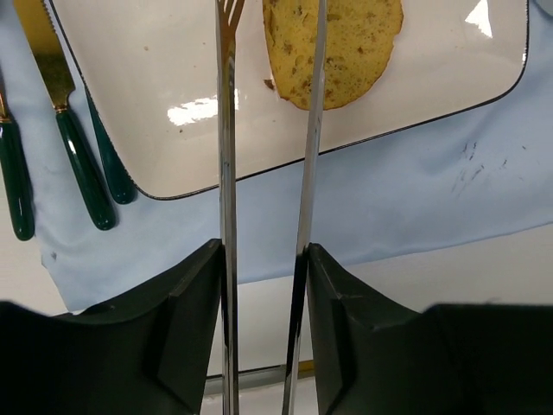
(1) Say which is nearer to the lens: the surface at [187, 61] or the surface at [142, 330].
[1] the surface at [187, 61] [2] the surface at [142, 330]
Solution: 2
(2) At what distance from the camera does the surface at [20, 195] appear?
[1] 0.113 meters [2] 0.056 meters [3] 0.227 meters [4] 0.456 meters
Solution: 3
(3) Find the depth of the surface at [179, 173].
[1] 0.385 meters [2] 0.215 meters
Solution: 2
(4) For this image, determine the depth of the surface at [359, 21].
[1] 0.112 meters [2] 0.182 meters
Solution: 2
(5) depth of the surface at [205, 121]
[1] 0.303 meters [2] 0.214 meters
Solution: 2
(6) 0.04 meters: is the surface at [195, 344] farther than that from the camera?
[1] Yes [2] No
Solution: 1
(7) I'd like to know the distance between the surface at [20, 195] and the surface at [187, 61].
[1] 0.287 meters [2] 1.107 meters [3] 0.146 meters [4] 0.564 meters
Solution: 3
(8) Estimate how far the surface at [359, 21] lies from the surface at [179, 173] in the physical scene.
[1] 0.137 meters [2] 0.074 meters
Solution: 1
